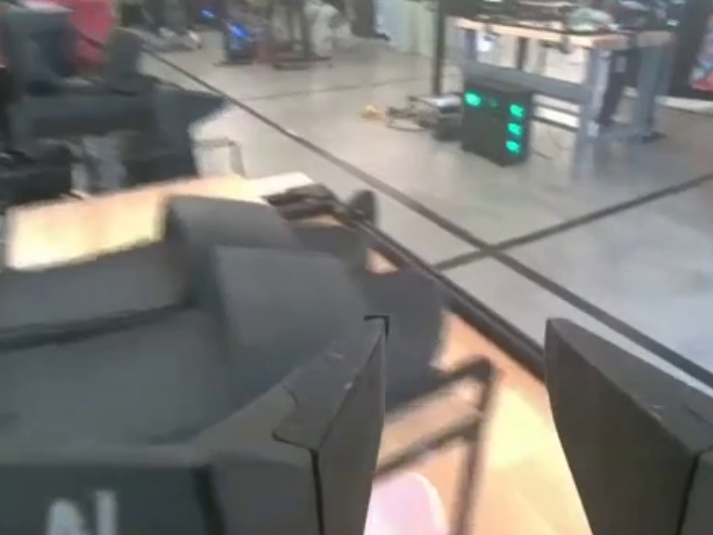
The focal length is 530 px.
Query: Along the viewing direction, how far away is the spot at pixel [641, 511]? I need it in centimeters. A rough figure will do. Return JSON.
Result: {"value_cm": 7}
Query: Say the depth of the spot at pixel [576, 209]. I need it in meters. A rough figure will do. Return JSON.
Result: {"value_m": 3.16}
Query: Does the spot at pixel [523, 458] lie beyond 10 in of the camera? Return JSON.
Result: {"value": true}
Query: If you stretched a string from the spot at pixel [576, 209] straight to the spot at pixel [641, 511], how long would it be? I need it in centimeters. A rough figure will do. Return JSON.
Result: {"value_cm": 339}
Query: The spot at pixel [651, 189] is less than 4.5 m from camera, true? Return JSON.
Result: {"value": true}
